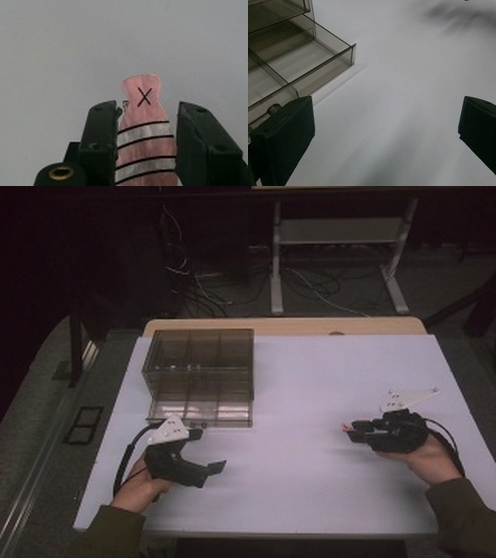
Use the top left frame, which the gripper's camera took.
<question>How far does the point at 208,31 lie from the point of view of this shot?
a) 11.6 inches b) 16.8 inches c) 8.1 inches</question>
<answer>c)</answer>
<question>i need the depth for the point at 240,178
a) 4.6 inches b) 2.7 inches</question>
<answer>b)</answer>
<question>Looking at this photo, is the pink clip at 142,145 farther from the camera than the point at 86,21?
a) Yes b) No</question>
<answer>b)</answer>
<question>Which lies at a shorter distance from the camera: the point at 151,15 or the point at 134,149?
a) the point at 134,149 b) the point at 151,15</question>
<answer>a)</answer>
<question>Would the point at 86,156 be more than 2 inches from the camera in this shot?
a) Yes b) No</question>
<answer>a)</answer>
